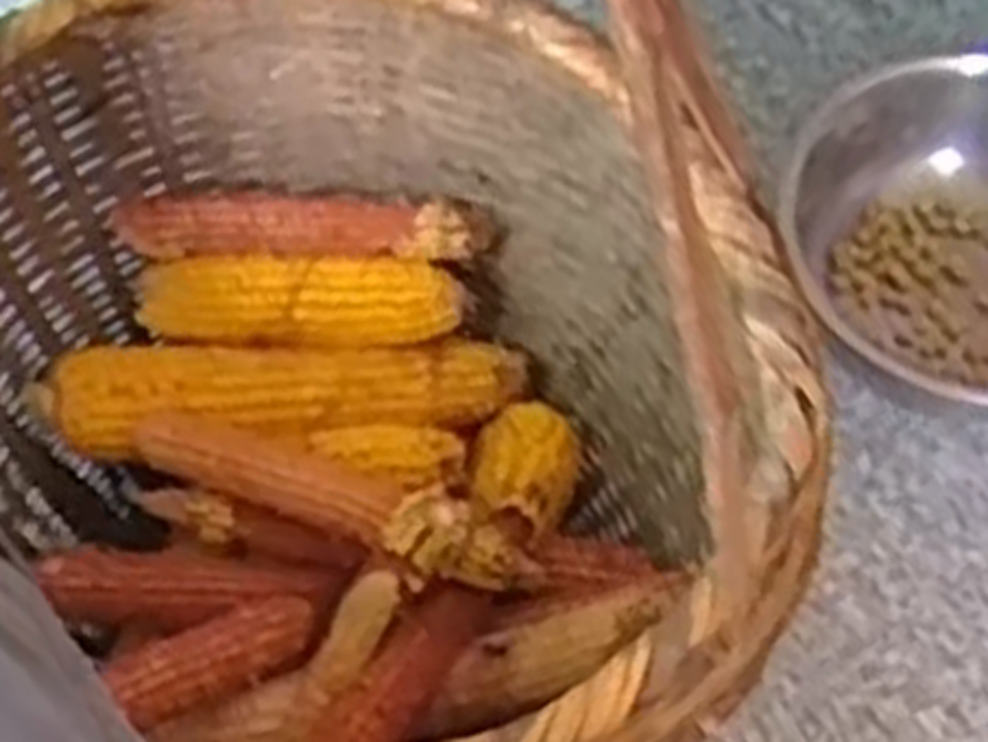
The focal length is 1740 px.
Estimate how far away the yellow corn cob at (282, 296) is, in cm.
87.3
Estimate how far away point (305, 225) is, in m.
0.850
